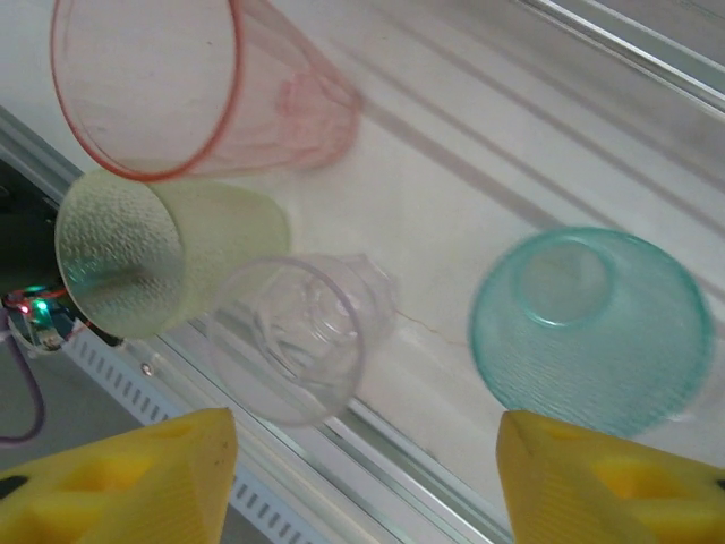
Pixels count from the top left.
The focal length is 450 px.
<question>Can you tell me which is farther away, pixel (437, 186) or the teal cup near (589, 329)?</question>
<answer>Pixel (437, 186)</answer>
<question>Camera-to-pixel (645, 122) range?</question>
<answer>0.217m</answer>
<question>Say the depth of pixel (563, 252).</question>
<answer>0.151m</answer>
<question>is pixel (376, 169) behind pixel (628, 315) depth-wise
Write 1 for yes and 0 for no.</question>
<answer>1</answer>
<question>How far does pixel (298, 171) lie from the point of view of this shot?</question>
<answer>0.287m</answer>
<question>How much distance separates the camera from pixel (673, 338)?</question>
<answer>0.144m</answer>
